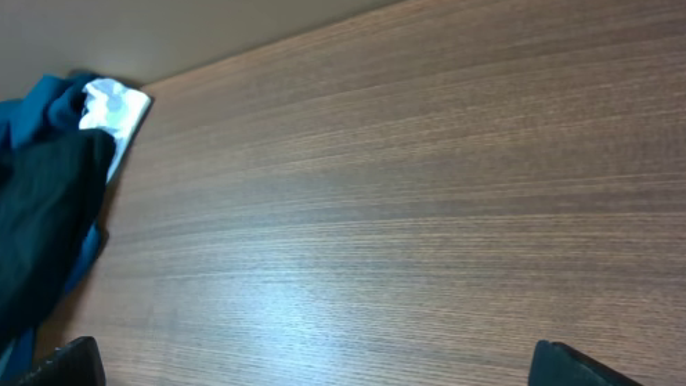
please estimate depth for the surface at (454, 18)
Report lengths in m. That's 0.407 m.
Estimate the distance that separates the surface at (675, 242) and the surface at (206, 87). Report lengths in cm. Estimated: 49.1 cm.
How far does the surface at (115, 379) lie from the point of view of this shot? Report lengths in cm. The surface at (115, 379) sits about 42.9 cm away.
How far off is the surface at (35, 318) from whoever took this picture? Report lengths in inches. It's roughly 19.6 in from the lens.
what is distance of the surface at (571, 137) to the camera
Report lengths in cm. The camera is 31.4 cm from the surface at (571, 137).
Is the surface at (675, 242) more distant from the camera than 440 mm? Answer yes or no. No
